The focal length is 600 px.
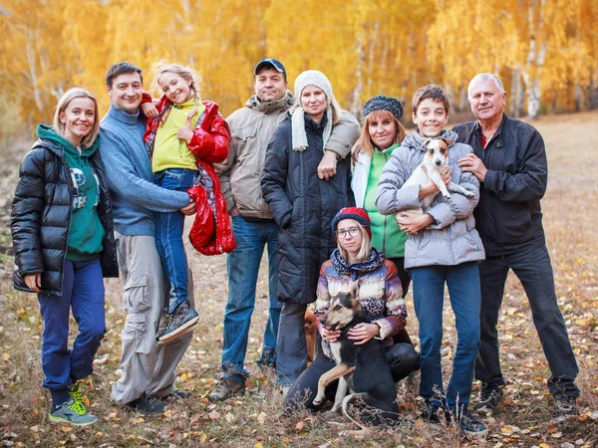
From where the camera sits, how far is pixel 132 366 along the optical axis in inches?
172

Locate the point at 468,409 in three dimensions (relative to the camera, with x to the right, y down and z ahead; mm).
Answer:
(1178, 1289, 4148)

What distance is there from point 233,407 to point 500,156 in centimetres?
264

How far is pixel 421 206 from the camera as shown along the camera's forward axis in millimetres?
3805

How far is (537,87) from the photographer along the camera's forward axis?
72.2ft

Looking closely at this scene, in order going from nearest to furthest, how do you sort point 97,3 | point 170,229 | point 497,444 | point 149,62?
1. point 497,444
2. point 170,229
3. point 149,62
4. point 97,3

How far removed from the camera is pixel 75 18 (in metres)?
25.2

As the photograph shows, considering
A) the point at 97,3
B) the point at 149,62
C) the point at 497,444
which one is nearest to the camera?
the point at 497,444

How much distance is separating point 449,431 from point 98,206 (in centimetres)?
277

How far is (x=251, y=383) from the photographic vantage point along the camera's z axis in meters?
4.91

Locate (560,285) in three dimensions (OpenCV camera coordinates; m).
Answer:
(3.13, 0.73, 7.17)

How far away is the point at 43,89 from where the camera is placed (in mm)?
29938

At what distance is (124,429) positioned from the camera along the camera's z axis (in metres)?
4.13

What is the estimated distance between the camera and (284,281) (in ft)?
14.5

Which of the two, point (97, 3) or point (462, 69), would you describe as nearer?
point (462, 69)

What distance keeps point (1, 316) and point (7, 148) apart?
81.4ft

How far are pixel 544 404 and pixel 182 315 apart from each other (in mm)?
2647

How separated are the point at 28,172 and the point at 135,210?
0.75 meters

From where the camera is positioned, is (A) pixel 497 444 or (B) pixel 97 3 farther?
(B) pixel 97 3

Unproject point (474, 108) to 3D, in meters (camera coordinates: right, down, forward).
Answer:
(1.20, -0.79, 4.09)

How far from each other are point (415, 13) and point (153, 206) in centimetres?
1974

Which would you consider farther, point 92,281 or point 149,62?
point 149,62

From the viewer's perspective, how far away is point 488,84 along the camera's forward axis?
4.01 m
